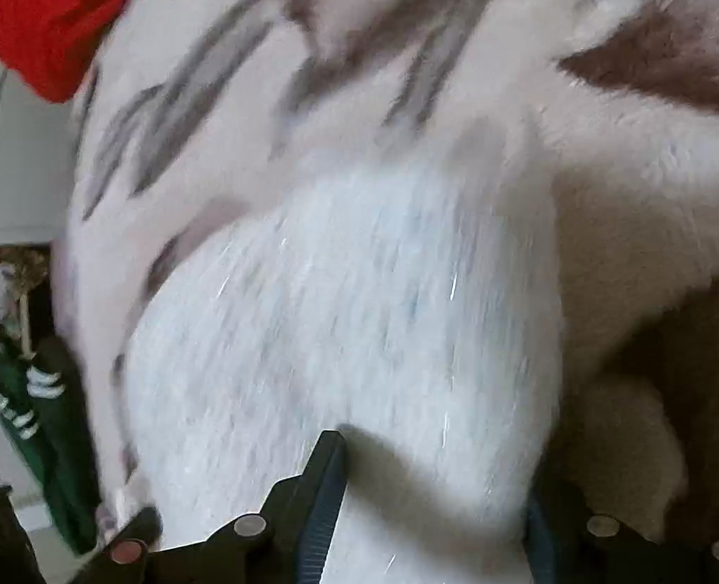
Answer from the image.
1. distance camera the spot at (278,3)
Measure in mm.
198
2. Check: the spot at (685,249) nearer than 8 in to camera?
yes
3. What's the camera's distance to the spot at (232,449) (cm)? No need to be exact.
13
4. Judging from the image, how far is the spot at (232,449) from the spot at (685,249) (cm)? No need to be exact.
15
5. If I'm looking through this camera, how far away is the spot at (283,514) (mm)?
76
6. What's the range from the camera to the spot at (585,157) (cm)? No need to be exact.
10
